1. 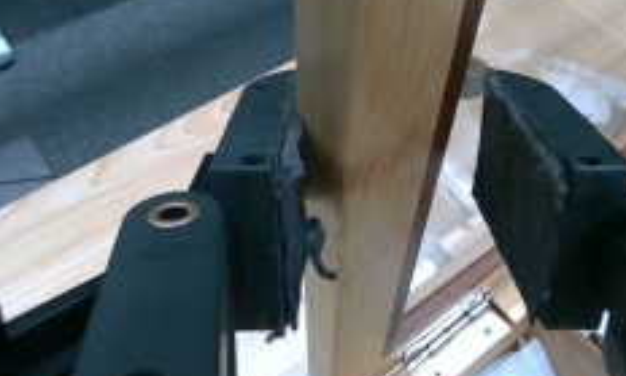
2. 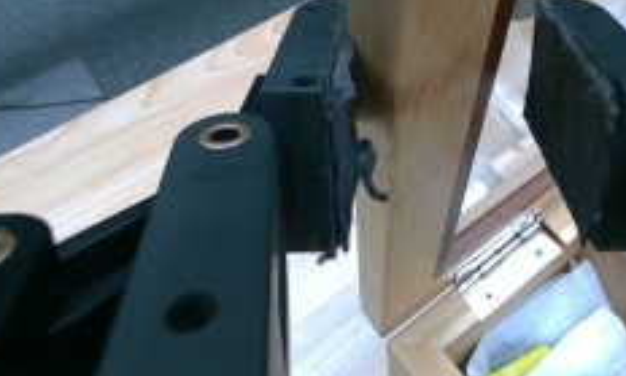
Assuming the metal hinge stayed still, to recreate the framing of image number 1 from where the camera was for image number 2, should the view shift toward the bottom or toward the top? toward the top
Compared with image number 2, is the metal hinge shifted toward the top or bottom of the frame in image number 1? bottom
